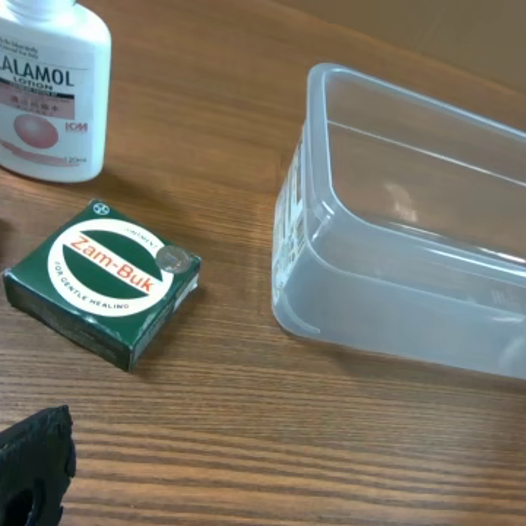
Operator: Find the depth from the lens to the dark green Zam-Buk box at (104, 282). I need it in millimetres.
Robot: Roughly 216 mm.
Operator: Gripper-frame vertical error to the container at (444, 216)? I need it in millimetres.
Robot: 54 mm down.
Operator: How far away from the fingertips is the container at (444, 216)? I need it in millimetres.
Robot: Roughly 294 mm.
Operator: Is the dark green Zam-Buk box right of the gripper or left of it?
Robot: Left.
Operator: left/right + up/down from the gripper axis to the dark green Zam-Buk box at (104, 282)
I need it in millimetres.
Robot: 91 mm left, 31 mm down.
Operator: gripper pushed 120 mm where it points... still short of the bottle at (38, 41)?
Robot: Yes.
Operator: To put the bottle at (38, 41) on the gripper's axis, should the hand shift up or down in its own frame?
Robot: Up.
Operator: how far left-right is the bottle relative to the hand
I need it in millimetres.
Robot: 117 mm left.
